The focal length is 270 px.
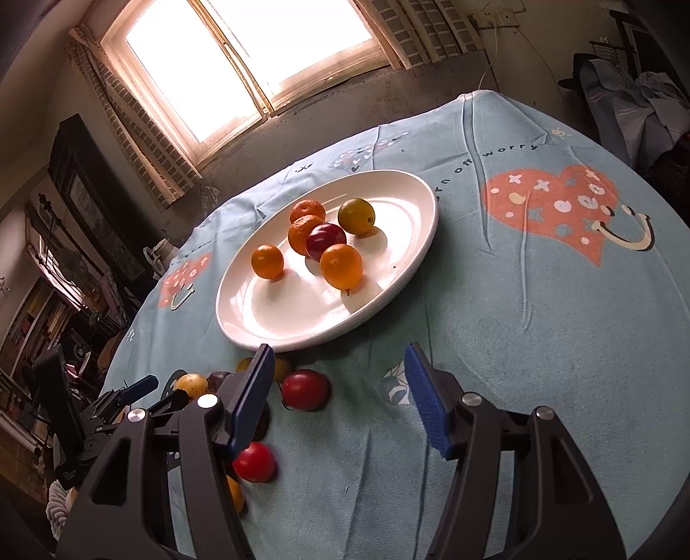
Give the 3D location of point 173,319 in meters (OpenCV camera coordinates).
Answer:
(-0.279, 0.063, 0.373)

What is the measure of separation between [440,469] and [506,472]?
0.117 ft

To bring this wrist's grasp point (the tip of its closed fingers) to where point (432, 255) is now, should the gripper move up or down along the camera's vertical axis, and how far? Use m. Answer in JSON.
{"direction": "up", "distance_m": 0.057}

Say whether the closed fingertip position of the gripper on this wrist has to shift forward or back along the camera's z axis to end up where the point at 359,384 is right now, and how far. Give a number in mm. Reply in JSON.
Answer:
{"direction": "forward", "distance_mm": 38}

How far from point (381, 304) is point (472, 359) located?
0.226ft

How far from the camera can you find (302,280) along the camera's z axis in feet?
0.896

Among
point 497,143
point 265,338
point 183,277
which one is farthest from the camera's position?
point 183,277

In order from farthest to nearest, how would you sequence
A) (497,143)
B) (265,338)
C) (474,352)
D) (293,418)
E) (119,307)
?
1. (119,307)
2. (497,143)
3. (265,338)
4. (293,418)
5. (474,352)

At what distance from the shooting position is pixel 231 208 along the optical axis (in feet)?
2.154

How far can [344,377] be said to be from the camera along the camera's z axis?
17.6cm

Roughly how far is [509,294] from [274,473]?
199mm

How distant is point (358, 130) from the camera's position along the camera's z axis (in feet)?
3.134

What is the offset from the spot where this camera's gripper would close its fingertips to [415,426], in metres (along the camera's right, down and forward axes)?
(0.040, 0.044, -0.001)

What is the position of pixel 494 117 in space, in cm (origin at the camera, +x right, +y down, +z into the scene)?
(24.1, -25.9, 30.8)

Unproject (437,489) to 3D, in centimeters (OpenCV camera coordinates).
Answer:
(4.8, 10.5, 9.6)

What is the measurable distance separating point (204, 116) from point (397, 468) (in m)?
1.451

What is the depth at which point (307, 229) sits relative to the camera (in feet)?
0.900

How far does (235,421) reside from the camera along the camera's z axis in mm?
70

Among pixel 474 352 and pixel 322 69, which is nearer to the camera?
pixel 474 352

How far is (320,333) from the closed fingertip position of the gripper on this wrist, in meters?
0.043

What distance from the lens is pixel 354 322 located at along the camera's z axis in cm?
17.0

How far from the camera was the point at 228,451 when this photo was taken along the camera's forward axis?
6.0 centimetres

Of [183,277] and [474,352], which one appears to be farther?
[183,277]

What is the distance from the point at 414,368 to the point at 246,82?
1.165 meters

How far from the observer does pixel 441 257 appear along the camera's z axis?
0.198 meters

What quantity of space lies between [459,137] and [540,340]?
1.021 feet

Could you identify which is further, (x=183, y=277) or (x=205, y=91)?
(x=205, y=91)
